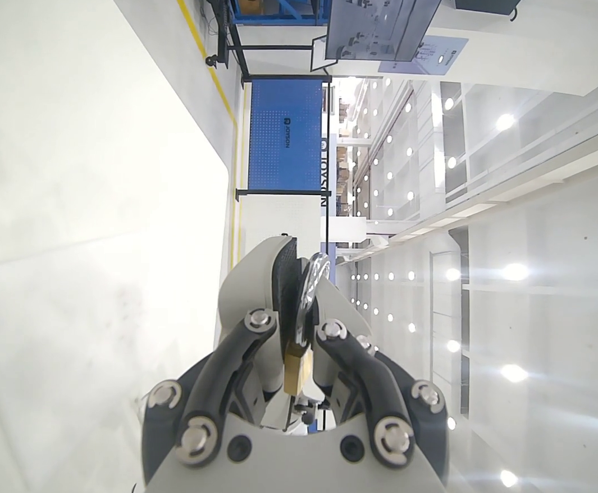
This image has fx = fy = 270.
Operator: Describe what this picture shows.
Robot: A robot gripper holds a padlock in a large, brightly lit indoor space with blue panels, a yellow floor line and many ceiling lights, all seen turned sideways.
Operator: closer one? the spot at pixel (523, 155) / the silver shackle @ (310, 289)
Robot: the silver shackle @ (310, 289)
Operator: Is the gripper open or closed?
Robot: Closed on an object
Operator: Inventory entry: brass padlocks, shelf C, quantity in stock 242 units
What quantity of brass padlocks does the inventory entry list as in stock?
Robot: 242 units
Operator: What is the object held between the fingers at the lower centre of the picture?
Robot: It is a padlock with a brass-coloured body and a silver shackle.
